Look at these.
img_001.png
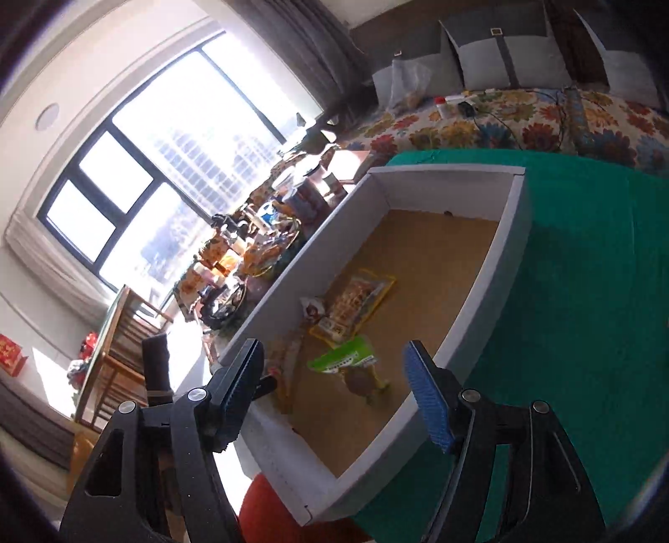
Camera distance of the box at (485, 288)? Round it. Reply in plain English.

That's 21 centimeters.

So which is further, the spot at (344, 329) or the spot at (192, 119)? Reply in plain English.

I think the spot at (192, 119).

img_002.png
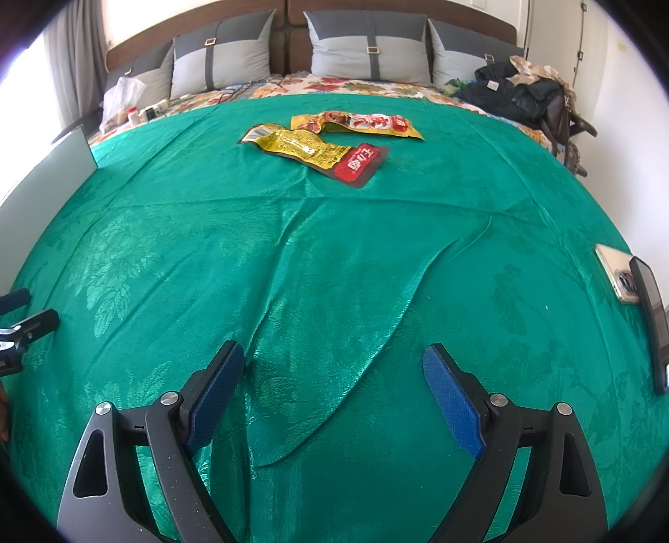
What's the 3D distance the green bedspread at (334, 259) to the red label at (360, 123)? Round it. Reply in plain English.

It comes to 21 centimeters.

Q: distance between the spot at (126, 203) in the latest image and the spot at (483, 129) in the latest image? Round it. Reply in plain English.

That's roughly 54 centimeters.

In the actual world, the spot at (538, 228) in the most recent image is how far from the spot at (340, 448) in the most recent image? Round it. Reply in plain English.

approx 24 centimeters

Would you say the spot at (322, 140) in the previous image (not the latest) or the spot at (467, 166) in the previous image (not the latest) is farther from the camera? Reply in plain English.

Probably the spot at (322, 140) in the previous image (not the latest).

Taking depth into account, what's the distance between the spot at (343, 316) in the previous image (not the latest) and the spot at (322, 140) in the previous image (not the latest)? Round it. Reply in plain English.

My estimate is 135 centimeters.

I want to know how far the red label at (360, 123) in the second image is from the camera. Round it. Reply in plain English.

Its depth is about 27 centimeters.

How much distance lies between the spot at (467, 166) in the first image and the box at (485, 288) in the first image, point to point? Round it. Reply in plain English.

roughly 21 centimeters

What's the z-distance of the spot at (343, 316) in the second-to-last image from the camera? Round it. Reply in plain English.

43 centimeters.

